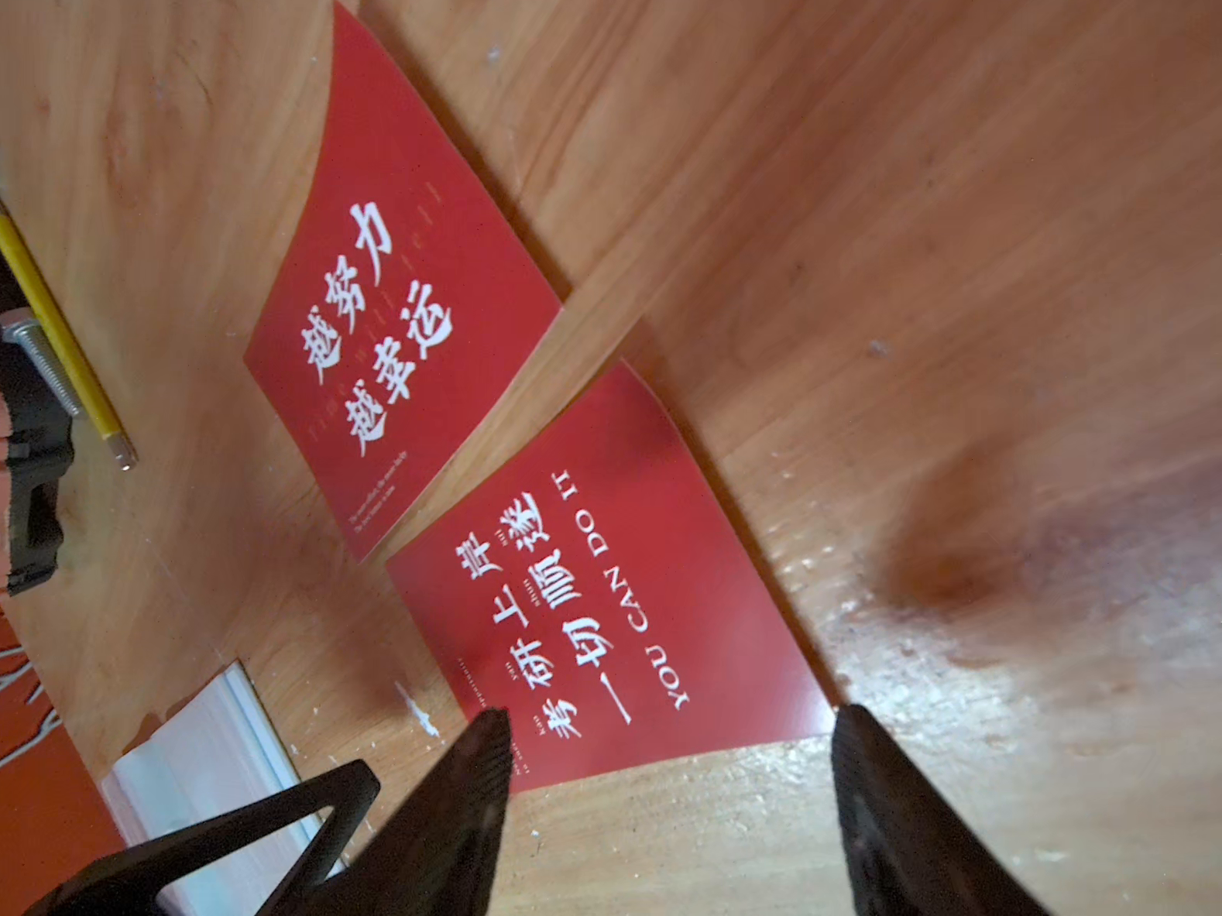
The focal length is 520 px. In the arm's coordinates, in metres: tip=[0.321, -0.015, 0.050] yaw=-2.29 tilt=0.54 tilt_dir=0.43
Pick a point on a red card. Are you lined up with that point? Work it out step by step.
Red card: pixel (413, 304)
Spot straight below the gripper: (749, 631)
Offset right in the picture ≈ -0.108 m
Offset up in the picture ≈ 0.070 m
Picture right, in the arm's axes = (cos(yaw), sin(yaw)) = (cos(-2.29), sin(-2.29)) = (-0.659, -0.752)
Picture up, in the arm's axes = (-sin(yaw), cos(yaw)) = (0.752, -0.659)
Move = offset right × picture right + offset up × picture up = -0.108 × (-0.659, -0.752) + 0.070 × (0.752, -0.659) = (0.124, 0.035) m
Goal = tip + move = (0.321, -0.015) + (0.124, 0.035) = (0.445, 0.020) m
Length of the move = √(0.124² + 0.035²) = 0.129 m
Lined up (within 0.02 m)? 0.129 ≥ 0.02, so no
